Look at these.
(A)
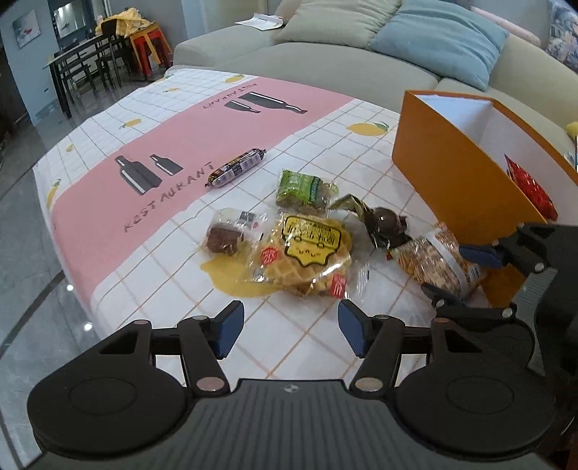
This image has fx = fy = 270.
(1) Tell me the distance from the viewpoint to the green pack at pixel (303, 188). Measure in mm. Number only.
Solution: 303
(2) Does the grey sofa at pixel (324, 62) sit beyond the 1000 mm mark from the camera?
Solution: No.
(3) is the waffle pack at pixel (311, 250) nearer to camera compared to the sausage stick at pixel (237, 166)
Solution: Yes.
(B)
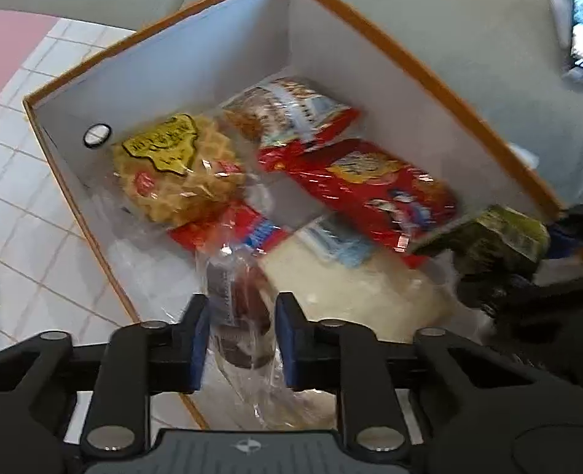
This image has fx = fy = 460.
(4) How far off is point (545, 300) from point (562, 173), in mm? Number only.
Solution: 288
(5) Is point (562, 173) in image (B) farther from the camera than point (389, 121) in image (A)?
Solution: No.
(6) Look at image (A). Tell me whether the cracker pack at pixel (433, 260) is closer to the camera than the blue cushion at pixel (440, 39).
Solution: Yes.
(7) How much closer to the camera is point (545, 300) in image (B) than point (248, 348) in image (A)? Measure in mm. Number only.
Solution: 68
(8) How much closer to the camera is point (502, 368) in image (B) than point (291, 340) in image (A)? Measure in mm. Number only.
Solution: 146
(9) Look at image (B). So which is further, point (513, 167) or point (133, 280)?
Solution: point (133, 280)
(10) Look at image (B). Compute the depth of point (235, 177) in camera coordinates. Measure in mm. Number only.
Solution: 322
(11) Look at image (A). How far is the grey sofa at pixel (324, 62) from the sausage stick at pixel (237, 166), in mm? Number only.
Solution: 605
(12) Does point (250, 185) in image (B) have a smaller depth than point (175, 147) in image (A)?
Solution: Yes.
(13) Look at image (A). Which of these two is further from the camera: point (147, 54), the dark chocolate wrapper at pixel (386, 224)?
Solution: point (147, 54)
